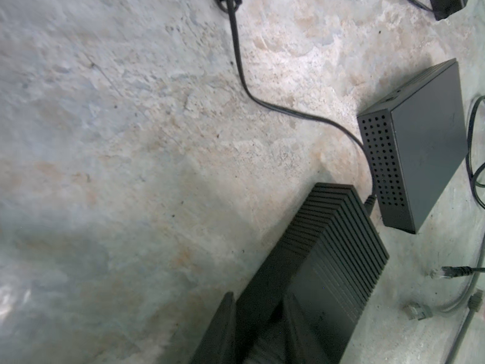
Operator: If you cut the photo in half but wanted to keep the switch at pixel x=334, y=249, which half would you throw away, left or right?
Robot: left
Operator: Which way should the camera pan to bring the perforated black box at pixel x=415, y=153 to the centre of the view, right or left?
Robot: right
Operator: If the two vertical halves of the frame changed places, would the switch at pixel x=334, y=249 be found to the left of the centre line?
Robot: yes
